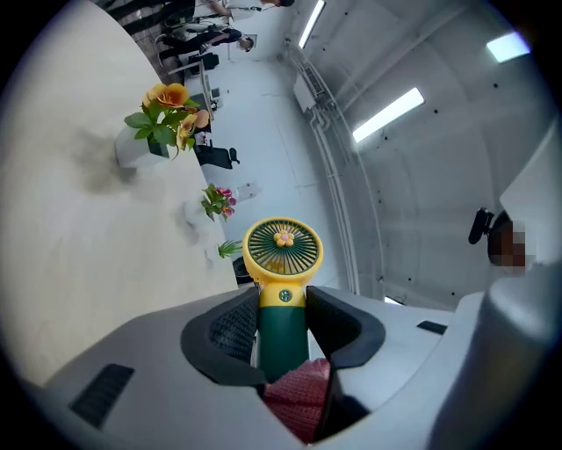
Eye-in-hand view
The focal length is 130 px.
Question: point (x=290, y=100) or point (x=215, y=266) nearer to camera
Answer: It looks like point (x=215, y=266) is nearer.

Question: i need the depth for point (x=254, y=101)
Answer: Approximately 2.66 m.

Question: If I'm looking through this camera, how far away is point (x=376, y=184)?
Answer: It's roughly 2.76 m from the lens.

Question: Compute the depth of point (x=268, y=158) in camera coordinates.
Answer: Roughly 2.79 m.

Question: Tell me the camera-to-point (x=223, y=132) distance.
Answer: 2.54 m from the camera.

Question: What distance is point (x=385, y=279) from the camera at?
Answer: Its depth is about 2.92 m.

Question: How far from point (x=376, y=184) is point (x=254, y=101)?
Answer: They're about 3.70 m apart.

